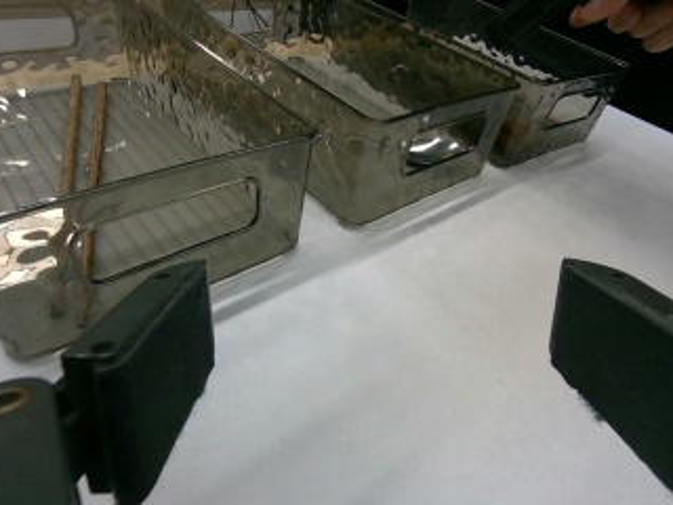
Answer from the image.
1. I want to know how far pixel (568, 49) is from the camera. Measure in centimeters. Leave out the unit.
44.7
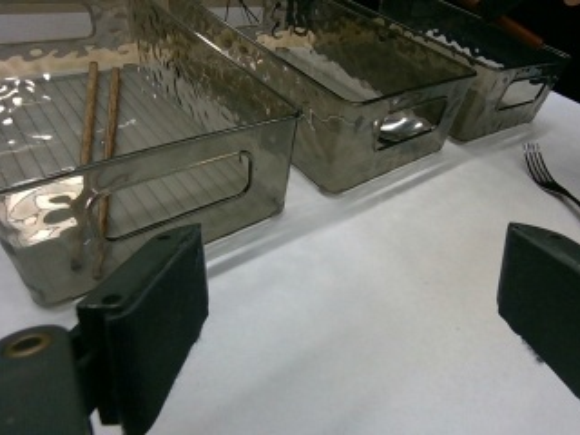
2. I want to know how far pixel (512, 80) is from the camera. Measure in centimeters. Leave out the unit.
34.9
